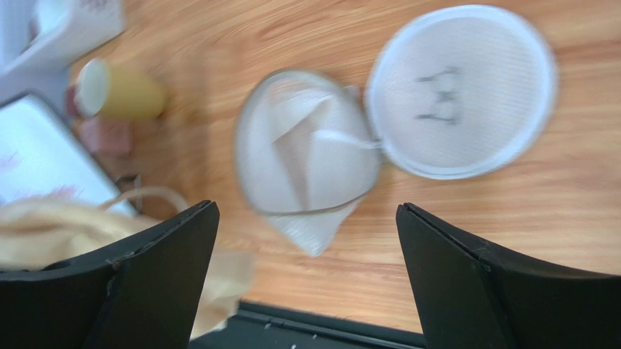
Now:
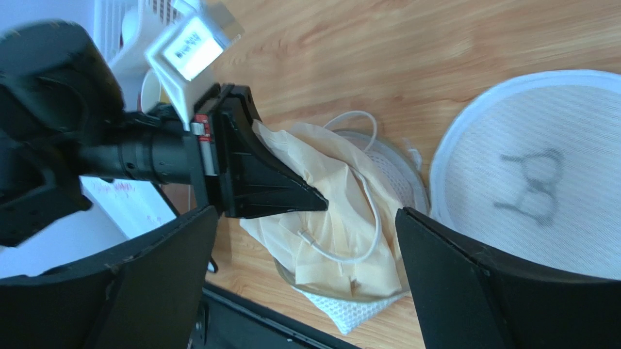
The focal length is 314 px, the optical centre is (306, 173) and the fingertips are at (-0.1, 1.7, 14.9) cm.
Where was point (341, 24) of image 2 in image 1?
[301, 21]
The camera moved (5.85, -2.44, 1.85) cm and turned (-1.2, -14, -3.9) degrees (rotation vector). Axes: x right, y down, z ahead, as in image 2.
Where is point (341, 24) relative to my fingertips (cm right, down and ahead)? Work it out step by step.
Match in image 1: (301, 21)
Lens distortion: small
With the camera's turn undone = (301, 21) rotated by (1.2, 14, 3.9) degrees = (391, 11)
Parallax in x = 391 − 341 = 50 px
Pixels from centre = 391 − 306 = 85 px
Depth = (focal length × move right − pixels from centre × move ahead) / parallax = (314 × 5.85 − 85 × 1.85) / 50 = (1836.9 − 157.25) / 50 = 1679.65 / 50 = 33.6 cm
Right of the camera ≈ 3.8 cm
Down from the camera ≈ -16.1 cm
Offset = (right, down, depth) − fingertips = (3.8, -16.1, 33.6) − (-0.1, 1.7, 14.9) = (3.9, -17.8, 18.7) cm
Between the fingers? no
